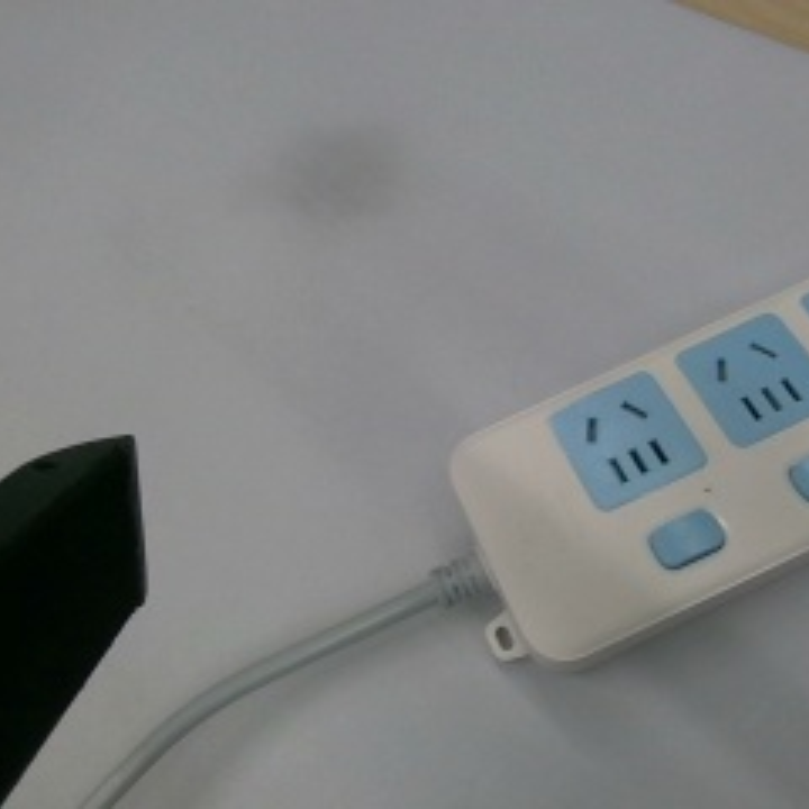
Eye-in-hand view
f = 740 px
If the socket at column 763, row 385 must end up exactly halfway across the photo, which way does it travel, right or left?
Answer:
Left.
Which would need the larger protective sleeve, the power strip or the socket?
Answer:
The power strip.
When carrying the power strip past obstacles, does the arm need more clearance than with the socket?
Answer:
Yes.
